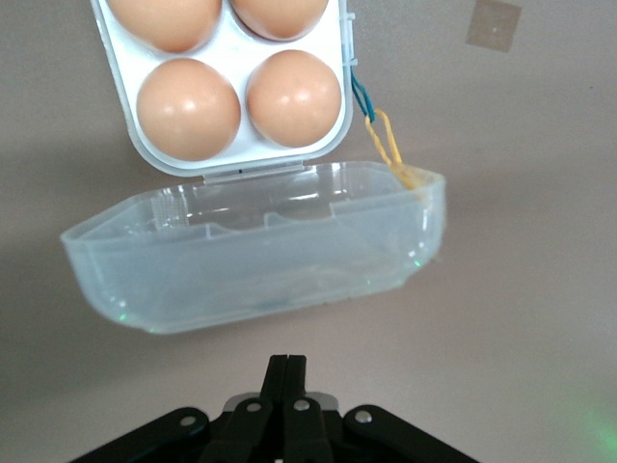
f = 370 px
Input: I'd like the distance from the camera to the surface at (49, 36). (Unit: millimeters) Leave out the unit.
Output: 171
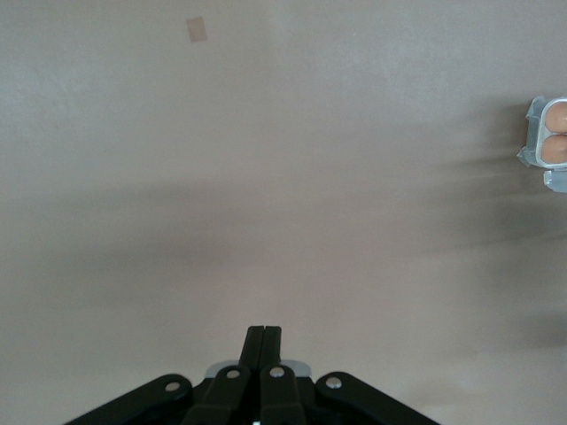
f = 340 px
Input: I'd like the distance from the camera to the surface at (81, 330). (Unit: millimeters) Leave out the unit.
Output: 597
